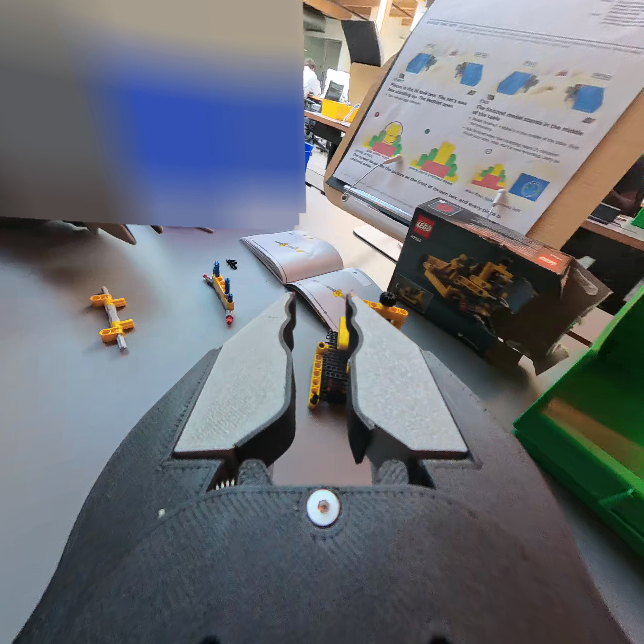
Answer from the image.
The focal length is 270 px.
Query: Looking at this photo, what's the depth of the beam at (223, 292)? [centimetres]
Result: 26.7
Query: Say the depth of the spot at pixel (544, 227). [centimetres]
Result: 30.3
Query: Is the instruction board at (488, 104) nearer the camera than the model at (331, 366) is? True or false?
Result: False
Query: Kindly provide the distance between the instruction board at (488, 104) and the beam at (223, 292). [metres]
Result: 0.390
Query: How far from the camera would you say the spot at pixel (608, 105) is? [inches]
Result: 11.0
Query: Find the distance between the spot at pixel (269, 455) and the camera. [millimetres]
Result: 71
